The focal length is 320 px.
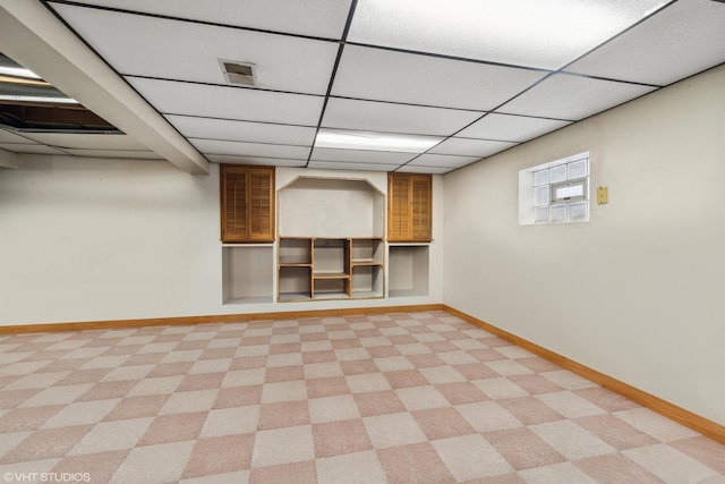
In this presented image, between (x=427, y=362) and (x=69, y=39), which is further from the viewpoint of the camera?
(x=427, y=362)

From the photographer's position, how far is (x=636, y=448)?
2.05 m

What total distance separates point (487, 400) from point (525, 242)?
2046 millimetres

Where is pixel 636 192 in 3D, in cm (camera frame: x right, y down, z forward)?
(228, -42, 264)

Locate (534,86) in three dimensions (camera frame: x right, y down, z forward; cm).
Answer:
(129, -116, 238)

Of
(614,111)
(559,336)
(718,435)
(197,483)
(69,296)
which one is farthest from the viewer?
(69,296)

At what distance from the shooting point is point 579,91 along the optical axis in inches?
96.1

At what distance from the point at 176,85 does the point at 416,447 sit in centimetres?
306

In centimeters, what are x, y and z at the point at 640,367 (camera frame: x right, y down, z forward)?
(230, 104, 262)

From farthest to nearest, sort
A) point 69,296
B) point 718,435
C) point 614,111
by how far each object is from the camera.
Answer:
point 69,296, point 614,111, point 718,435

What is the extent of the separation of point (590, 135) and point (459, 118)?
1.26 m

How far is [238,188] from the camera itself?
5.00m

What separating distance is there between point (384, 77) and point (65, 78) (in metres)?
2.02

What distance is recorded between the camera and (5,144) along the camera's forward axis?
3.95 metres

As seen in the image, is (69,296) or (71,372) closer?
(71,372)

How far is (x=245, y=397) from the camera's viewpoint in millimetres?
2691

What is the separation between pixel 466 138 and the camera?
3639 mm

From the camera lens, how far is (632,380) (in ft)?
8.76

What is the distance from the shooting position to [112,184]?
15.2ft

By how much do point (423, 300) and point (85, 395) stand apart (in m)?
4.67

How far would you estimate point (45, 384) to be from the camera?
114 inches

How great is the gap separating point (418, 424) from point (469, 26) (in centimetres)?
255
